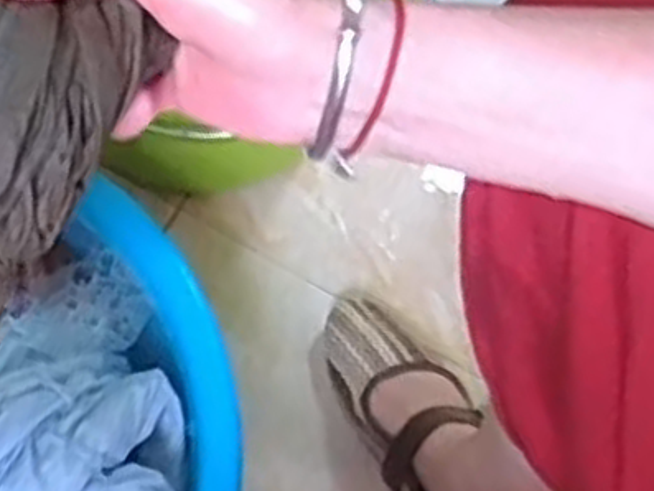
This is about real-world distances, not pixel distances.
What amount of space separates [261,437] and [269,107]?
0.56m

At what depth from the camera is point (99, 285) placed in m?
0.76

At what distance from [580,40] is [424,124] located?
0.06 metres

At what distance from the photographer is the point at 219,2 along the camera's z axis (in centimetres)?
34.1

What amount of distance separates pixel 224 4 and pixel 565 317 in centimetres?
28.3

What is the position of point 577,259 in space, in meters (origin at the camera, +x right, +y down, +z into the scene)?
(0.113, 0.006, 0.532)

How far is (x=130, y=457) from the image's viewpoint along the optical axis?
2.358ft

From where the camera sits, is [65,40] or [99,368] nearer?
[65,40]

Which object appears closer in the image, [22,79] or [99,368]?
[22,79]

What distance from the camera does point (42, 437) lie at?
660mm

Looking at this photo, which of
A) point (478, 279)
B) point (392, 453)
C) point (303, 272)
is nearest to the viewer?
point (478, 279)

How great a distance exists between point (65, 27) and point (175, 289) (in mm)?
418

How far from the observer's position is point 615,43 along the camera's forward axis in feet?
1.20

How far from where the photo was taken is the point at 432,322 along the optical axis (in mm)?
955

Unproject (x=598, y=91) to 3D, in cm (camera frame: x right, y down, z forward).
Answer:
(8.4, -4.8, 36.2)

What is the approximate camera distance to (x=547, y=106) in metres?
0.36

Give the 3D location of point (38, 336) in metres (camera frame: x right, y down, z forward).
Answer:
(-0.194, 0.062, 0.740)

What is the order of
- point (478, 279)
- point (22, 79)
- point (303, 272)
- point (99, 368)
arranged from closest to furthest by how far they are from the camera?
point (22, 79) → point (478, 279) → point (99, 368) → point (303, 272)

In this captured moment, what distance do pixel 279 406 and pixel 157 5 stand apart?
0.59m

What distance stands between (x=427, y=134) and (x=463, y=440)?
0.47m

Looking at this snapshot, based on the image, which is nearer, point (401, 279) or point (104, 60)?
point (104, 60)

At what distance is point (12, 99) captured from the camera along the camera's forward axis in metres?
0.33

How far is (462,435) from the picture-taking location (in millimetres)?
831
